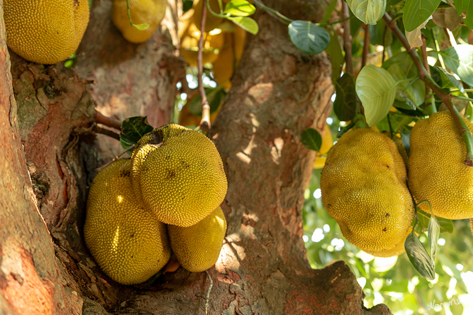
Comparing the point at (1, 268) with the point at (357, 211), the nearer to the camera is the point at (1, 268).
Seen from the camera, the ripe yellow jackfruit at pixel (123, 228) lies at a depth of 95.9 centimetres.
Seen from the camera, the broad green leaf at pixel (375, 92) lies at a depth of 101.3 centimetres.
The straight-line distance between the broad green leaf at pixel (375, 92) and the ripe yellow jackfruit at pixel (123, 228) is 60.9 centimetres.
